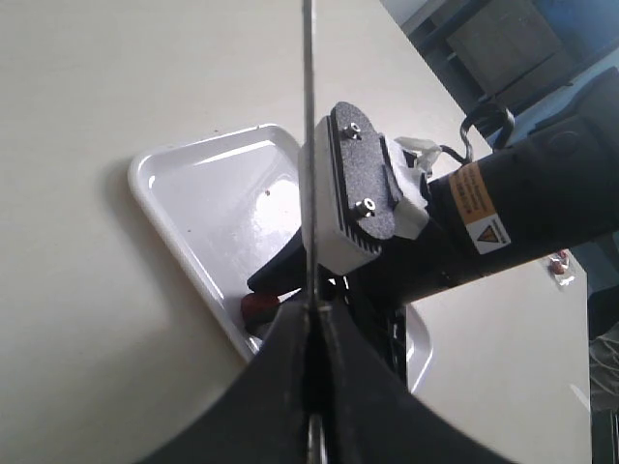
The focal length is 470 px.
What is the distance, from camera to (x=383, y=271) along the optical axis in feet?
0.74

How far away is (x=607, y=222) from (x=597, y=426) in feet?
1.87

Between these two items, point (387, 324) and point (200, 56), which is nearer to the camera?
point (387, 324)

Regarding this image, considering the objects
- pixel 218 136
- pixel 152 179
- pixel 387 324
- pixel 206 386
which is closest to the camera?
pixel 387 324

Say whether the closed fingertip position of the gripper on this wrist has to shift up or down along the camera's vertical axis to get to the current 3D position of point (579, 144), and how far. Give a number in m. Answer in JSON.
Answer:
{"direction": "up", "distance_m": 0.057}

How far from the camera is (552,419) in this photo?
1.739 feet

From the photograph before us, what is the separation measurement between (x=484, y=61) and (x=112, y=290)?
8.437 feet

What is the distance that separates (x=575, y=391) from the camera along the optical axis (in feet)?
2.00

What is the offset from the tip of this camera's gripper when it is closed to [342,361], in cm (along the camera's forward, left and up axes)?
(-3.3, -0.5, 0.5)

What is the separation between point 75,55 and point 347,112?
0.22 meters

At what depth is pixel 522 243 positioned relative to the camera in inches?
7.82

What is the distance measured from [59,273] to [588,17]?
101.92 inches

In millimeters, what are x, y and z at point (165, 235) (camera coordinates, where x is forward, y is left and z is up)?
(294, 88, -15)

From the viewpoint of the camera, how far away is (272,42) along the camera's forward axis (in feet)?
1.75

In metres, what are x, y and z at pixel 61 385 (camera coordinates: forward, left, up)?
(0.221, 0.113, -0.080)

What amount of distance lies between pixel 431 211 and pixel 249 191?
19.2 cm

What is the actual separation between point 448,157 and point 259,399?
70.6 centimetres

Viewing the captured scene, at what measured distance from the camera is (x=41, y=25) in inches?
12.63

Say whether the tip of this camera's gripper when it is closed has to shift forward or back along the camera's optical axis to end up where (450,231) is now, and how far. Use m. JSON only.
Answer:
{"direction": "forward", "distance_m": 0.091}

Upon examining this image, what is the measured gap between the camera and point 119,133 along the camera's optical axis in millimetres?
319

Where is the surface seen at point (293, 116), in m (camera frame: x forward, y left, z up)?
(0.482, 0.015, 0.095)

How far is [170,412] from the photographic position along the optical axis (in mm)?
249

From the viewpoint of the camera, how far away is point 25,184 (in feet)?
0.85

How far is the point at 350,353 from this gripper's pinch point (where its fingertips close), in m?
0.03

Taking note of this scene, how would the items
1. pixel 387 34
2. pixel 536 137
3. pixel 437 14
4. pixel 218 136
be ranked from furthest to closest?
1. pixel 437 14
2. pixel 387 34
3. pixel 218 136
4. pixel 536 137

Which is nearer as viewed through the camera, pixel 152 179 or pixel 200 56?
pixel 152 179
